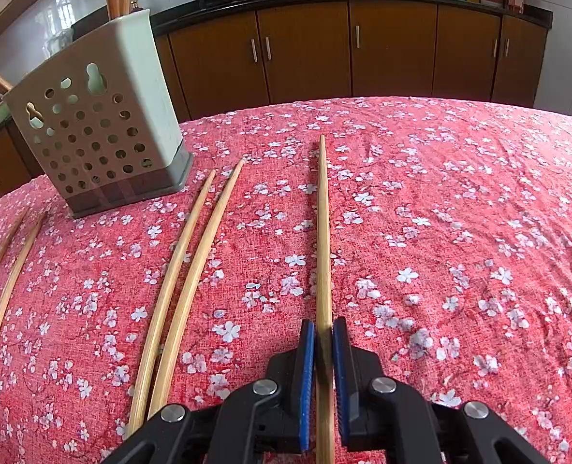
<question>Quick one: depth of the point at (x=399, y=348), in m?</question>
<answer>The point at (x=399, y=348) sits about 0.12 metres away.</answer>
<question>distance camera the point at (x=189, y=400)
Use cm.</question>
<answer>12 centimetres from the camera.</answer>
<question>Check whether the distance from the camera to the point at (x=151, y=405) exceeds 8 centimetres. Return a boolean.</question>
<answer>True</answer>
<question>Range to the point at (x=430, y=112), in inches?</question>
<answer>I'd estimate 11 inches.</answer>
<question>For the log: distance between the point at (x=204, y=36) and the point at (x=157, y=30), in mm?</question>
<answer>It's about 221 millimetres.</answer>
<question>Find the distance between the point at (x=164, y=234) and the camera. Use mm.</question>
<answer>Roughly 197 millimetres.</answer>
